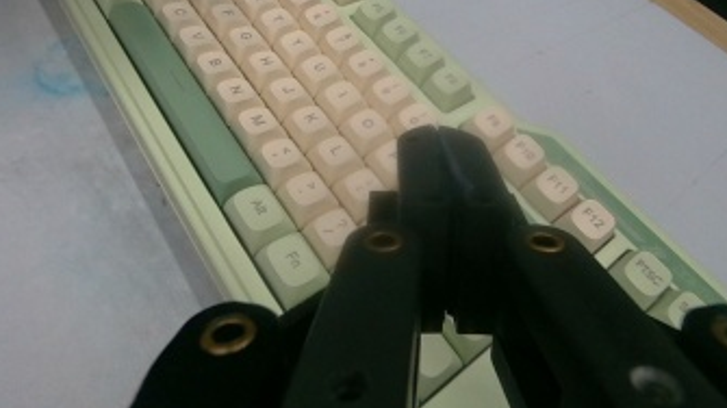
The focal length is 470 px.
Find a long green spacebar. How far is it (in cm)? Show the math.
Location: (224, 168)
Edge pixels: (163, 109), (198, 87)
Apparent size = √((198 - 163)² + (109 - 87)²) = 41 px
True size ≈ 1.6 cm
Distance from the camera = focal length · true size / apparent size = 470 · 1.6 / 41 = 18.3 cm
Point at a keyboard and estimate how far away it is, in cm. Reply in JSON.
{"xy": [272, 72], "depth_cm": 20.6}
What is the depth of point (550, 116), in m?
0.273
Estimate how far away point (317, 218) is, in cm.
16.8
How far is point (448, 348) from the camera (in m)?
0.149
